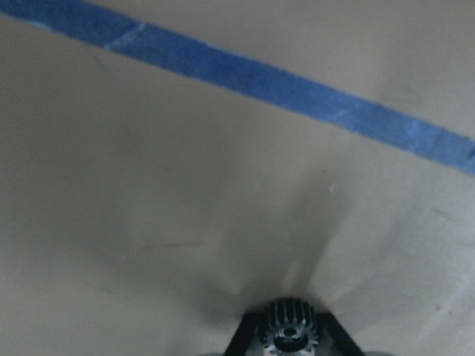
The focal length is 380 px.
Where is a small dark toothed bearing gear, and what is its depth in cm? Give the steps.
Position in the image: (290, 335)
Edge pixels: (264, 328), (317, 328)
Size in the image = 317 - 264 = 53 px
True size ≈ 2.0 cm
Distance = focal length * true size / size in the image = 380 * 2.0 / 53 = 14.3 cm
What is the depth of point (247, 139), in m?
0.114
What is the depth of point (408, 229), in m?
0.130
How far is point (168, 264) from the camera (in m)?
0.137
